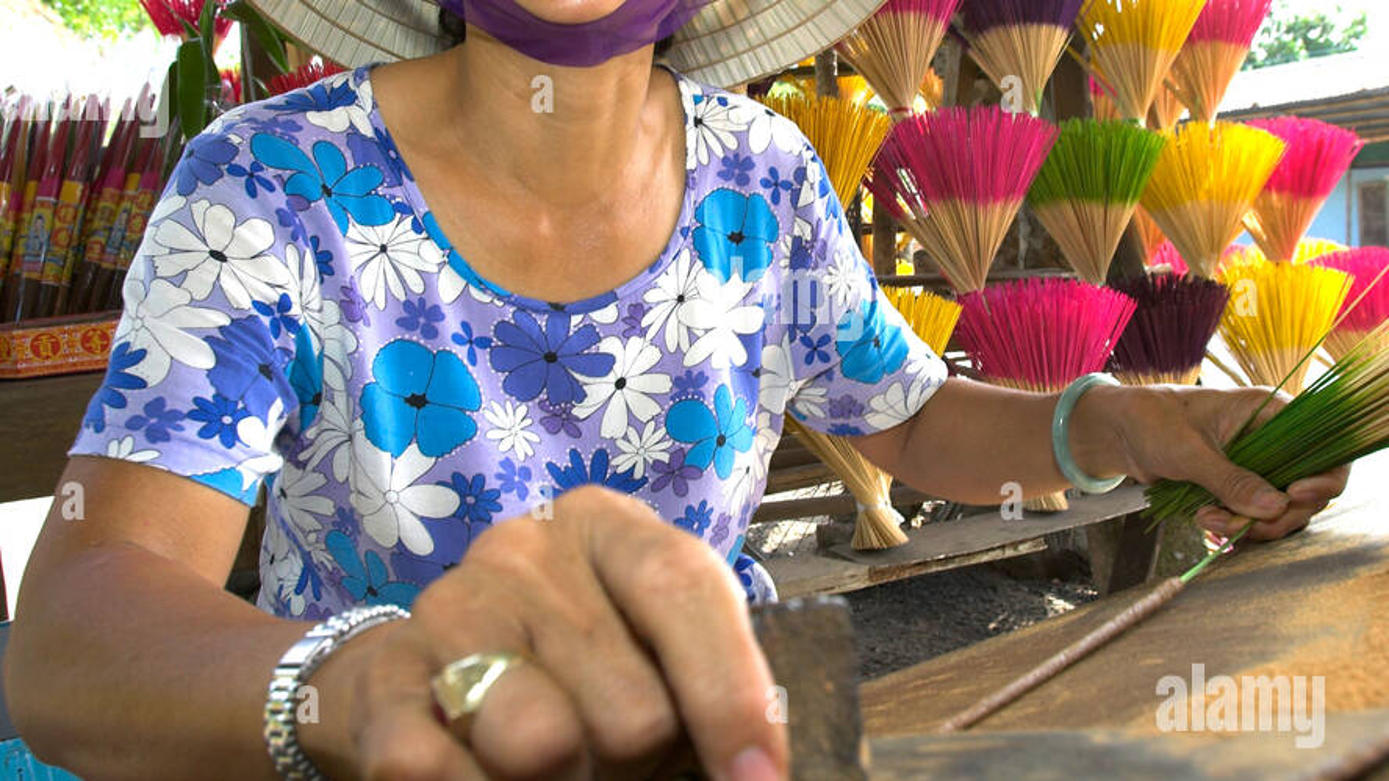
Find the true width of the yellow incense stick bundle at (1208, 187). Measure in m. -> Somewhere near 0.15 m.
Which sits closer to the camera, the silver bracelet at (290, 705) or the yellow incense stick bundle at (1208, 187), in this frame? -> Looks like the silver bracelet.
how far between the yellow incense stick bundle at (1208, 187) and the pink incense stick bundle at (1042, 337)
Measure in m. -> Approximately 0.33 m.
